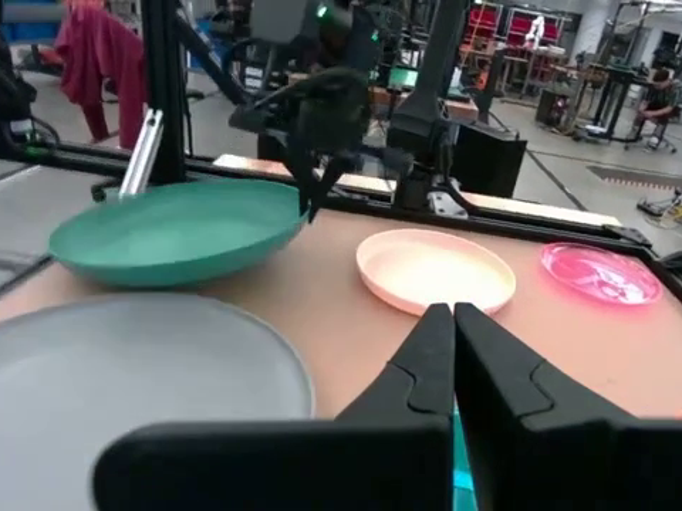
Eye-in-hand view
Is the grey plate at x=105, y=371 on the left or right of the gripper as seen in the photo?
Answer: Left
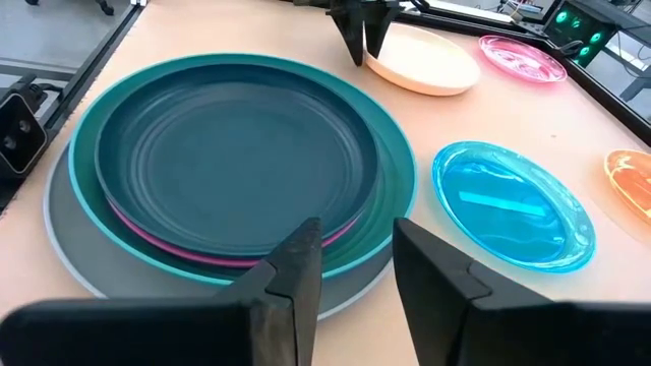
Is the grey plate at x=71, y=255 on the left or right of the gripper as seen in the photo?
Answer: Left
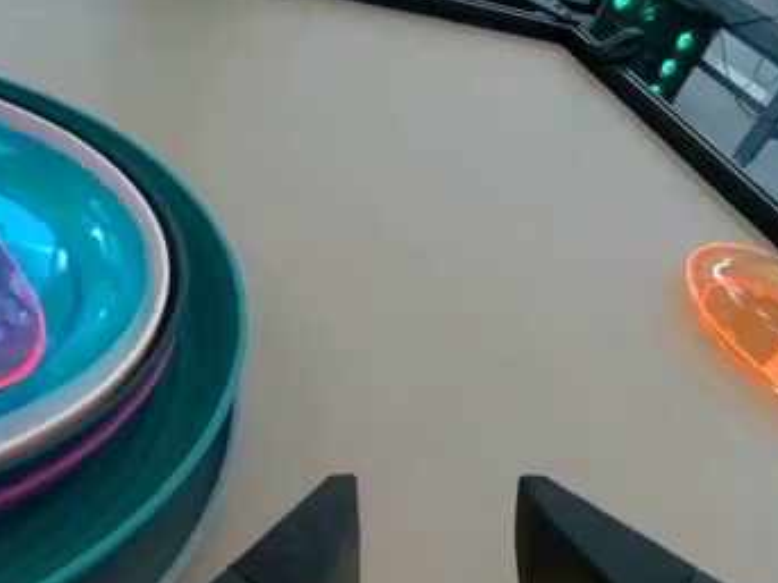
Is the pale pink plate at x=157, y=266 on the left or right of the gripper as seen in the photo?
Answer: Left
